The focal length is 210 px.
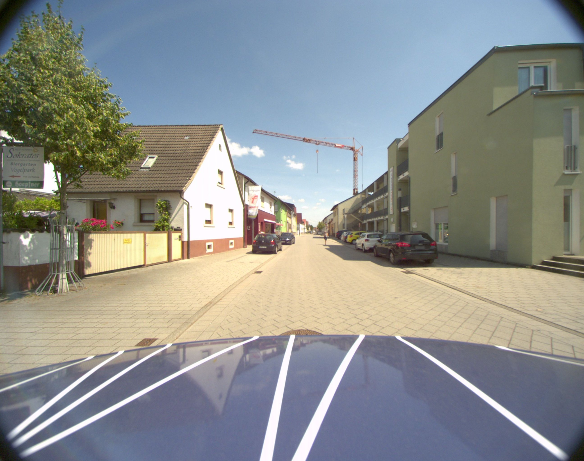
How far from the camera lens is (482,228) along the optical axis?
9.55 metres

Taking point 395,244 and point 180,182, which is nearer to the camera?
point 395,244

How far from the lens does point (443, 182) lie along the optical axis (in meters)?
12.5

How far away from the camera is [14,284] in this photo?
499 centimetres

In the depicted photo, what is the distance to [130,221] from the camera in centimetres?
1060

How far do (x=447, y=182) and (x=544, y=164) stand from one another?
4.78 metres

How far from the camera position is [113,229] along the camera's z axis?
1057 centimetres

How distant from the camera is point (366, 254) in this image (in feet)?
48.0

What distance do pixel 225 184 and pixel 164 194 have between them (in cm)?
546

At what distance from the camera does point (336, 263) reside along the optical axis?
10502 millimetres

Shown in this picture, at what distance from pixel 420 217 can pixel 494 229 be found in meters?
6.23

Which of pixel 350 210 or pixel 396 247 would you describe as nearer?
pixel 396 247

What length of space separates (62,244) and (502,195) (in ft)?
49.1

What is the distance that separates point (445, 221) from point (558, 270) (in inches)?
237

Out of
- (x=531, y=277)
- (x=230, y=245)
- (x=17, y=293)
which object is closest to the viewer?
(x=17, y=293)

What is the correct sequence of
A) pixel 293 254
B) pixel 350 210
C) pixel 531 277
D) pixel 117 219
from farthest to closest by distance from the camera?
1. pixel 350 210
2. pixel 293 254
3. pixel 117 219
4. pixel 531 277

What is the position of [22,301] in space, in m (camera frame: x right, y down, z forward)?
(-6.36, 1.62, 4.82)

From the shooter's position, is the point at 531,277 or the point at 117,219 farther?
the point at 117,219

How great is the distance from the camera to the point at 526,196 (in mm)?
7581

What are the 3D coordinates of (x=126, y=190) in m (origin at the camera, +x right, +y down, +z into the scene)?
(-8.47, -2.17, 10.45)

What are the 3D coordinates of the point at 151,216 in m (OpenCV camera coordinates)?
(-7.35, -0.86, 10.64)

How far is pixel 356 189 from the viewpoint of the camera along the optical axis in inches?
2297

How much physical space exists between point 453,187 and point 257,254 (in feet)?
41.9
